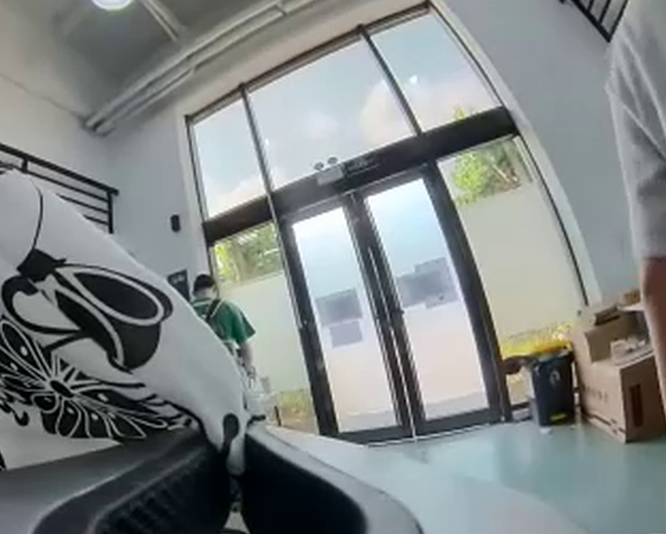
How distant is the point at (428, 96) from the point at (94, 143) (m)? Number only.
4.09
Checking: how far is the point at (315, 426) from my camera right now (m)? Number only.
2.83
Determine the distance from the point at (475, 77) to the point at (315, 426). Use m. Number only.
3.70
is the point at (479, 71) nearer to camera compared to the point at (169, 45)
yes
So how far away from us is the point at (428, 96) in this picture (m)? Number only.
3.06
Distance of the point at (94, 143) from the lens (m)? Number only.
3.31
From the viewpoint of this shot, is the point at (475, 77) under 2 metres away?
no
